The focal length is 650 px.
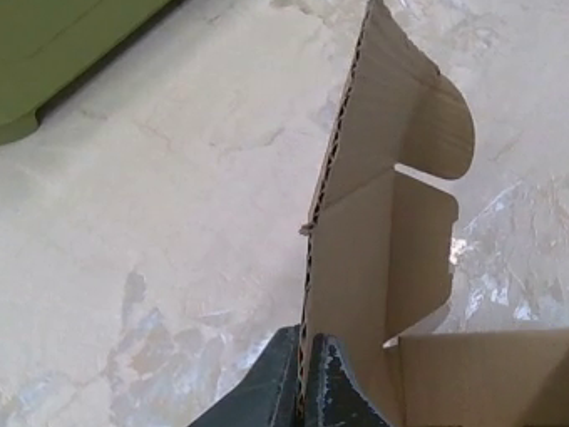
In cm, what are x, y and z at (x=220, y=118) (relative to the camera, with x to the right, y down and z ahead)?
(-4.2, -6.3, 44.5)

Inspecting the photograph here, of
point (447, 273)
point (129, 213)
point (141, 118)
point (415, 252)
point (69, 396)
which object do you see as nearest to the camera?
point (415, 252)

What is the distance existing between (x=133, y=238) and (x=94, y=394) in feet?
0.315

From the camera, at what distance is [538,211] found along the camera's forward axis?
37.4 cm

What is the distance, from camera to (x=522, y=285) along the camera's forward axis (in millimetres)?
355

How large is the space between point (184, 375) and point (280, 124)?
0.172 metres

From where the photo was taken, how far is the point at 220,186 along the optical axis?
1.378 ft

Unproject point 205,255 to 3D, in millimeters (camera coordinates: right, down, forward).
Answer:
(-47, 25, 399)

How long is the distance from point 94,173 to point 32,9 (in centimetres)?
10.5

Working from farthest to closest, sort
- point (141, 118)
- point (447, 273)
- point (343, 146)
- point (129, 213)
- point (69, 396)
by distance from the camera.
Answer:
1. point (141, 118)
2. point (129, 213)
3. point (69, 396)
4. point (447, 273)
5. point (343, 146)

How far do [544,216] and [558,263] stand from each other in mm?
30

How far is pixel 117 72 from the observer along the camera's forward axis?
48.0 cm

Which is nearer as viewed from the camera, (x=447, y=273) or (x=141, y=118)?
(x=447, y=273)

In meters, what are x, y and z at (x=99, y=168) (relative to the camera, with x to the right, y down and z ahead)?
(-0.120, -0.029, 0.442)

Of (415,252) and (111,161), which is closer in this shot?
(415,252)

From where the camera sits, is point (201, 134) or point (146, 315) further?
point (201, 134)

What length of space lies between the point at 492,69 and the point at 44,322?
1.064 feet

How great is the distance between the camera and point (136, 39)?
0.492 m

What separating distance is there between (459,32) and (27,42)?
0.278 metres

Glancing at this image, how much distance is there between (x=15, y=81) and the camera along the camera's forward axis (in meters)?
0.421

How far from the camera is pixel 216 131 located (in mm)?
441

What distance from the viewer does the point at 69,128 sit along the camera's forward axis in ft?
1.520

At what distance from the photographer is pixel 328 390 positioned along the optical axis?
103 mm
